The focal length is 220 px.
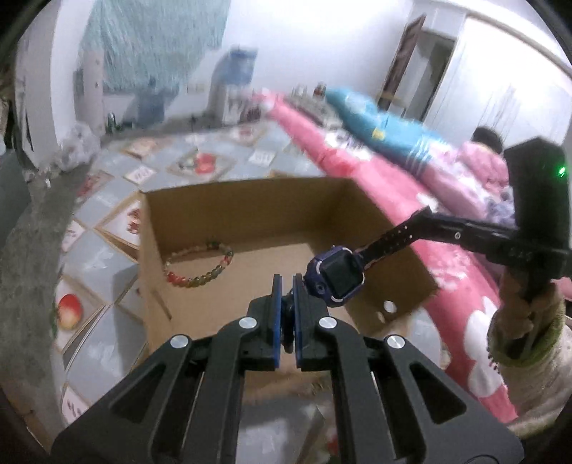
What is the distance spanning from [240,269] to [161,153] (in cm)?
37.8

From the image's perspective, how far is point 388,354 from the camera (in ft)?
0.198

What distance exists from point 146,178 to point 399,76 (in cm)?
291.4

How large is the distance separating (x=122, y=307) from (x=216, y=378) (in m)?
0.256

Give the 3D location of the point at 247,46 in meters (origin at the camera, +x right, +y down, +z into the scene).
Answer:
(-0.363, -1.656, 1.477)

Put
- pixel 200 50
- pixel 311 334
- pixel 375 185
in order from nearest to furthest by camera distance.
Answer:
pixel 311 334, pixel 375 185, pixel 200 50

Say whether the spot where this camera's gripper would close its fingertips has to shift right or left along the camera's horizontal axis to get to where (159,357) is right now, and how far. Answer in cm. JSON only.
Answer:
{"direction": "left", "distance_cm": 4.2}

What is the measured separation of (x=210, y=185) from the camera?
0.246 meters

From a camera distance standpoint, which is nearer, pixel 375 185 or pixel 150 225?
pixel 150 225

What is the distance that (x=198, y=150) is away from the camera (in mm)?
506

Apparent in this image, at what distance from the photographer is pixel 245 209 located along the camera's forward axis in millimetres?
295

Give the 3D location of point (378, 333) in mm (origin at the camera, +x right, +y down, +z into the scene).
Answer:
(132, 154, 273)

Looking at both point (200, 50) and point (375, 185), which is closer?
point (375, 185)

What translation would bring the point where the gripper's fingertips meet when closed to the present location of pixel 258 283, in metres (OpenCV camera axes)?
(-0.039, 0.043, 0.165)

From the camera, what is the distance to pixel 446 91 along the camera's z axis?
1707mm

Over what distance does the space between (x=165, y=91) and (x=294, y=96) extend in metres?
1.448

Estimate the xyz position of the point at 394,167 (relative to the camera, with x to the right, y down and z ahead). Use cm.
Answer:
(36.9, -20.8, 67.7)

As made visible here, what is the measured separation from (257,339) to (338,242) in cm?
32.6

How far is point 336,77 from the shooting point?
2.083 metres

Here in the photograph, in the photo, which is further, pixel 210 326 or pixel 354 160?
pixel 354 160

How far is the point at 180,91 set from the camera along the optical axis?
1583 millimetres

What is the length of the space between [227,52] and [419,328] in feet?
7.479

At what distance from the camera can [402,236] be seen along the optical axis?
15.8 centimetres

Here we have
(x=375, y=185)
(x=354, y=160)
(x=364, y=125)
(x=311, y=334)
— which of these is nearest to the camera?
(x=311, y=334)

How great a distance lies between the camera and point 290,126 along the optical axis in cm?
69.0

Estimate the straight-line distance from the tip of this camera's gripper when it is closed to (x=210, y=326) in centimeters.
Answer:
16.4

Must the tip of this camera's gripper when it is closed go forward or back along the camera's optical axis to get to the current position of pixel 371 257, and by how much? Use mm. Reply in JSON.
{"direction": "forward", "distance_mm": 36}
